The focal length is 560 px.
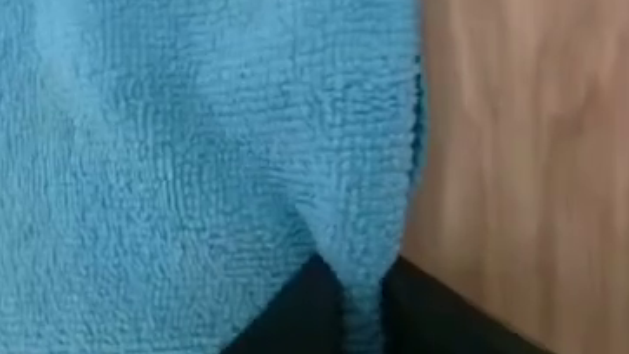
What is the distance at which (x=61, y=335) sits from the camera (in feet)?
0.392

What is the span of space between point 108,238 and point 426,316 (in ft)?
0.233

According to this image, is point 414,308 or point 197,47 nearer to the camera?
point 414,308

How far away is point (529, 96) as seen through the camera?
8.9 cm

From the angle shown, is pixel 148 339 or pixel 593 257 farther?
pixel 148 339

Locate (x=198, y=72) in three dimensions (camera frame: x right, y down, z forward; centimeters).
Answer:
(-2.3, -2.1, 11.1)

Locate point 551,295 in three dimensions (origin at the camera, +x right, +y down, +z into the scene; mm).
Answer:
(38, 19, 91)

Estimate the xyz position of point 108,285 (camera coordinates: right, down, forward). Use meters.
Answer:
(-0.043, 0.023, 0.117)

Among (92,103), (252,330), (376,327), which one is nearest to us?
(252,330)

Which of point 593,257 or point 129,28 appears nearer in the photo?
point 593,257

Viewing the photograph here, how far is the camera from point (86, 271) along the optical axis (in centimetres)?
11.8

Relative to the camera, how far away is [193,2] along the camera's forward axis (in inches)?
4.38

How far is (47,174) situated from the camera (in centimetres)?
12.0

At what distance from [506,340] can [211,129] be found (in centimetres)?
6.8

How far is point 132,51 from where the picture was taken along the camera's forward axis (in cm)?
11.3

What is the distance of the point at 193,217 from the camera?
4.43 inches

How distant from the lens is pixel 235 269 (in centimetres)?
11.1

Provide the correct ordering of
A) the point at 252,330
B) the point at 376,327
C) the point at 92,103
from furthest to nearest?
the point at 92,103
the point at 376,327
the point at 252,330

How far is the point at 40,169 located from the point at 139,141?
0.083 ft

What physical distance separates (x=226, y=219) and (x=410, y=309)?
0.045 meters

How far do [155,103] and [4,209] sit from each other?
4.4 cm

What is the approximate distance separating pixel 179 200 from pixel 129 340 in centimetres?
3.2

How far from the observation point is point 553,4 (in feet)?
0.284
